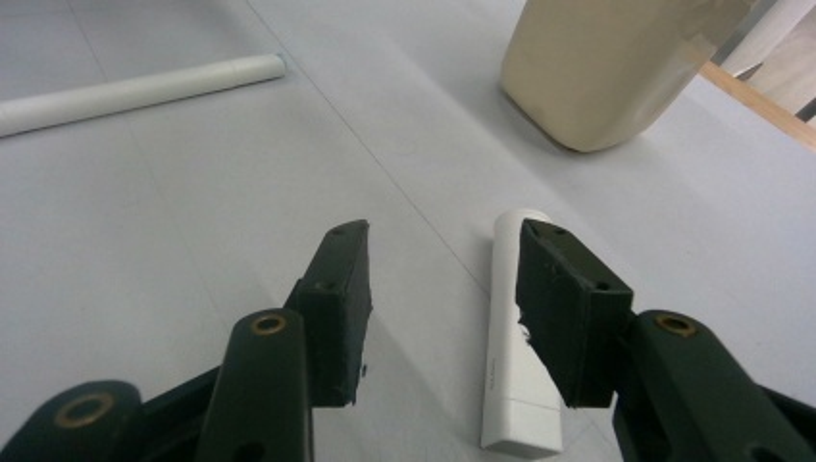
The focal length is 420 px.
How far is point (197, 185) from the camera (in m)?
0.173
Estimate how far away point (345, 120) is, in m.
0.216
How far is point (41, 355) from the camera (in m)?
0.126
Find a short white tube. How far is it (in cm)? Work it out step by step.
Position in the image: (35, 112)
Edge pixels: (137, 77), (144, 107)
Size in pixels = √((144 - 137)² + (107 - 77)²) = 31 px
Physical size ≈ 1.3 cm
Distance = focal length · physical size / size in pixels = 420 · 1.3 / 31 = 17.6 cm
